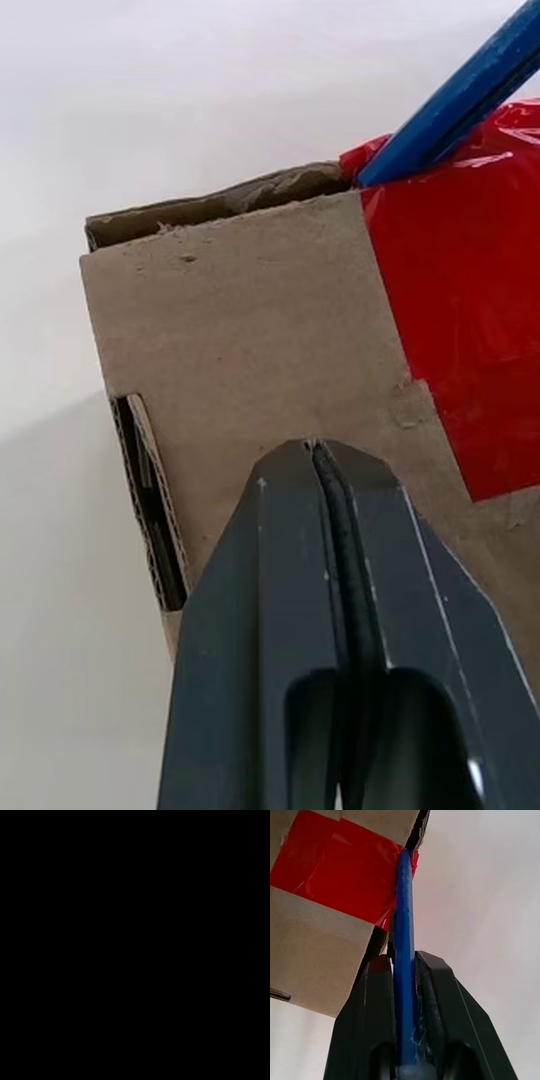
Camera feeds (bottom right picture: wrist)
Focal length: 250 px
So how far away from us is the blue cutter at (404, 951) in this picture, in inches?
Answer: 3 in.
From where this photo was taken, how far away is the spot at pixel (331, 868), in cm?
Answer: 11 cm.
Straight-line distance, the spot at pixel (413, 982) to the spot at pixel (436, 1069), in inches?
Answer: 1 in.
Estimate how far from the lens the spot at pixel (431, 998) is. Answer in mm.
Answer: 68 mm.
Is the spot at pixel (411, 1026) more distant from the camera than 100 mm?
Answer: No.
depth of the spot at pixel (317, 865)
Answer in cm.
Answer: 11 cm.
